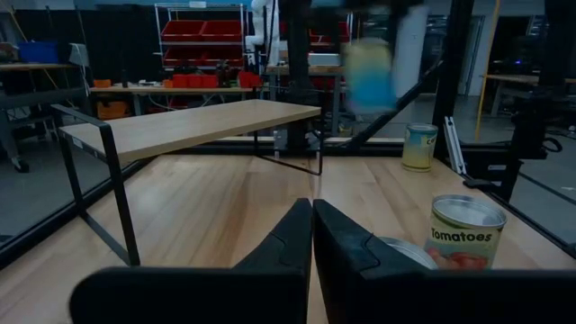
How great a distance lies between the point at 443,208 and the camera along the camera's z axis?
0.309m

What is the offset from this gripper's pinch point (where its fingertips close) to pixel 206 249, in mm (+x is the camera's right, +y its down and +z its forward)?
(-123, 95, 284)

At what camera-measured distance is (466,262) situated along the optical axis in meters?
0.288

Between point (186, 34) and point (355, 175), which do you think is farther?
point (186, 34)

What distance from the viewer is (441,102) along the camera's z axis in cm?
70.3

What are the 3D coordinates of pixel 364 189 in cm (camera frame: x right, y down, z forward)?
(14.7, 4.8, 57.4)

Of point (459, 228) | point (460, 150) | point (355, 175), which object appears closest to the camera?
point (459, 228)

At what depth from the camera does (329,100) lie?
305.8 centimetres

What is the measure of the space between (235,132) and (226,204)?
5.82 inches

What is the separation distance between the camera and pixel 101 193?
0.536 m

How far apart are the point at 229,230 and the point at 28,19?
4522mm

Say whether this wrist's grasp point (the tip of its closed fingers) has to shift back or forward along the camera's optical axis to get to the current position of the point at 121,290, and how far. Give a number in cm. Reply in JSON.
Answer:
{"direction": "back", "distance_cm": 7.5}

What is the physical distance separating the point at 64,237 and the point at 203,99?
293.5 cm

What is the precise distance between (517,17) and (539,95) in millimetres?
4490

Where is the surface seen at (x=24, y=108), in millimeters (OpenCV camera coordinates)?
(-3095, -663, 3363)

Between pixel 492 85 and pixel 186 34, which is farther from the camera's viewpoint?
pixel 492 85

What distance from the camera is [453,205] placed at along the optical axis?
314mm

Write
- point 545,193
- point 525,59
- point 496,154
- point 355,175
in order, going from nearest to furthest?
point 355,175 < point 496,154 < point 545,193 < point 525,59

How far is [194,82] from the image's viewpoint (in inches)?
121.58

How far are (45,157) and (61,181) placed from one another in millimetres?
868

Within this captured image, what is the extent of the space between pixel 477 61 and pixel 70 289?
4814mm

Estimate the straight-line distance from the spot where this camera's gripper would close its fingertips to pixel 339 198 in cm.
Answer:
43.9

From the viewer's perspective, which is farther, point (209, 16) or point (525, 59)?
point (525, 59)

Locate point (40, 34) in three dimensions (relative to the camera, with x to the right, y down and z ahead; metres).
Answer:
(-2.943, -1.544, 3.409)

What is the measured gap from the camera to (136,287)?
3.5cm

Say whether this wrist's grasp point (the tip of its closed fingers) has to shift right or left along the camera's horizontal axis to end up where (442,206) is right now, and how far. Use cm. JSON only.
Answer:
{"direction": "right", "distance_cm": 15.4}

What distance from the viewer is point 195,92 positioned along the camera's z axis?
2.925m
